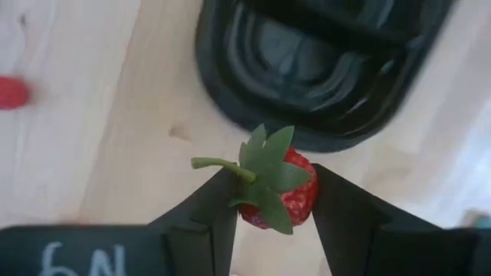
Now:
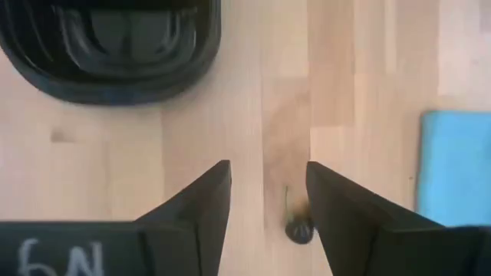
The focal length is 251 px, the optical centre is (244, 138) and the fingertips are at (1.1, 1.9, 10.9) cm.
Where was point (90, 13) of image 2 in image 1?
[263, 21]
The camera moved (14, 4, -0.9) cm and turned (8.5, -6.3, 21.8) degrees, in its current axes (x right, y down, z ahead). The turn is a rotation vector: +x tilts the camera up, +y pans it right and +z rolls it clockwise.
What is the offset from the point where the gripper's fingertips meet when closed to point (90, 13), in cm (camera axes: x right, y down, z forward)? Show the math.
Match in image 1: (263, 21)
Lens distortion: small
With the camera's turn undone = (263, 21) rotated by (-8.5, 6.3, -21.8) degrees = (253, 59)
Disparity in x = 253 − 90 = 163 px
Pixels from centre = 253 − 244 = 9 px
Depth = (focal length × move right − pixels from centre × move ahead) ÷ disparity = (251 × 14 − 9 × (-0.9)) ÷ 163 = (3514 − (-8.1)) ÷ 163 = 3522.1 ÷ 163 = 21.6 cm
Right of the camera ≈ -13.5 cm
Down from the camera ≈ -10.9 cm
From the fingertips = (right, down, depth) − fingertips = (-13.5, -10.9, 21.6) − (1.1, 1.9, 10.9) = (-14.6, -12.8, 10.7) cm
Between the fingers? no
